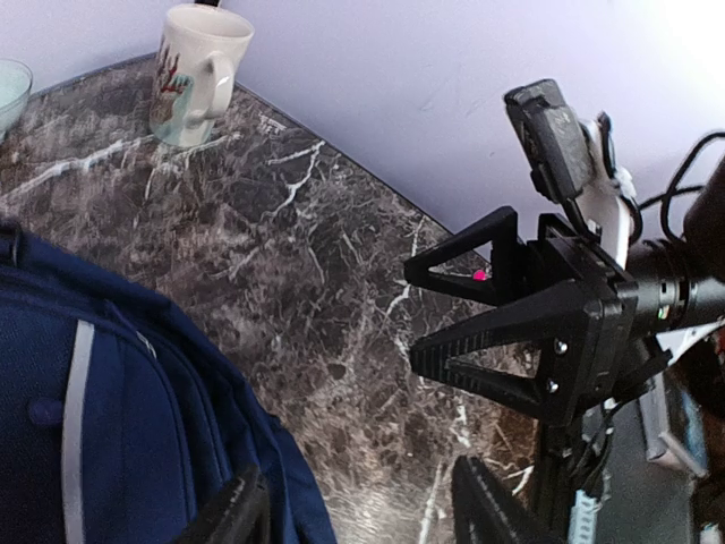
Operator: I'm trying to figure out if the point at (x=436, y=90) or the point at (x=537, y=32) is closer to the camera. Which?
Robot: That's the point at (x=537, y=32).
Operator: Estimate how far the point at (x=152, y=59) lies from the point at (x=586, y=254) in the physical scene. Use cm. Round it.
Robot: The distance is about 59 cm.
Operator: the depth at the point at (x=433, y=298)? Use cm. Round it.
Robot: Close to 43 cm.
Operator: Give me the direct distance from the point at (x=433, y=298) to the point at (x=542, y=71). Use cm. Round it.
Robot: The distance is about 33 cm.
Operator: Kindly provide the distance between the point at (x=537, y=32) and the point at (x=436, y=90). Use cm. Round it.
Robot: Around 17 cm.
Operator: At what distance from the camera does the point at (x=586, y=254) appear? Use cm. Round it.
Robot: Maybe 16 cm.
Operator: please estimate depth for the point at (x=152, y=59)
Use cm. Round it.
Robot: Around 46 cm.
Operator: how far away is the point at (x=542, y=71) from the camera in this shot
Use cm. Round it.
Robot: The camera is 42 cm from the point at (x=542, y=71).
